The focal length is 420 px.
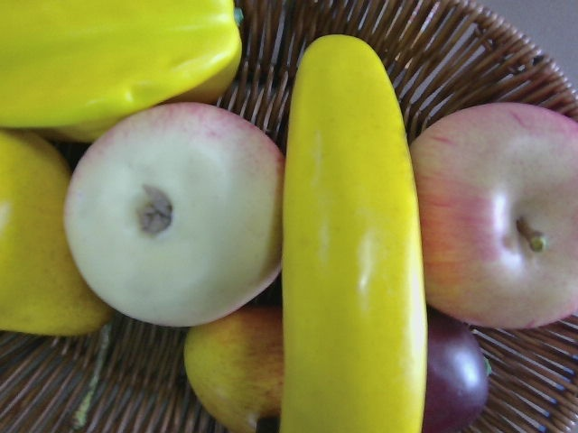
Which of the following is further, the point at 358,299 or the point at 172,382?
the point at 172,382

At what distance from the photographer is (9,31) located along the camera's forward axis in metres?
0.129

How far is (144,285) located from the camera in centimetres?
12.7

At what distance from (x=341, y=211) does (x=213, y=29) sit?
77mm

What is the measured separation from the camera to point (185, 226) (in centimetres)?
12.5

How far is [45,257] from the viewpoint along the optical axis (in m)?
0.141

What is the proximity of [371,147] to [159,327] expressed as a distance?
5.24 inches

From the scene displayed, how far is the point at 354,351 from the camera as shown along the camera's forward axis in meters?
0.104

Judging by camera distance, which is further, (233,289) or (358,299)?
(233,289)

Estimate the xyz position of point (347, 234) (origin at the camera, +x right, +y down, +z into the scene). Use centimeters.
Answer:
(1.5, 0.5, 11.0)

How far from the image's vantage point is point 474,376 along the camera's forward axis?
0.154 m

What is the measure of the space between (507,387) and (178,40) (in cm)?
19.8

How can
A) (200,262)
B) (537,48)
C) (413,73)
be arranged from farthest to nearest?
1. (413,73)
2. (537,48)
3. (200,262)

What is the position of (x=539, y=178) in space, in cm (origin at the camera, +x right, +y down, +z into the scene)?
(7.7, -1.1, 12.9)

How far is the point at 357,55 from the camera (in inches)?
5.64

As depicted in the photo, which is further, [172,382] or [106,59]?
[172,382]

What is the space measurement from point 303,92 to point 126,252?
0.076 metres

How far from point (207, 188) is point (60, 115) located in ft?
0.177

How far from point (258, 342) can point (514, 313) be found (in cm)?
8.7

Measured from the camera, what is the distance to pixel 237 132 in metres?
0.133

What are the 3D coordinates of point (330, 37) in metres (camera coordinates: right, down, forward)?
(0.015, -0.065, 0.153)

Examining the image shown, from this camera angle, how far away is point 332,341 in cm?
10.6

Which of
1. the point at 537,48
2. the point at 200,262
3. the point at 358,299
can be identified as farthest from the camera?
the point at 537,48
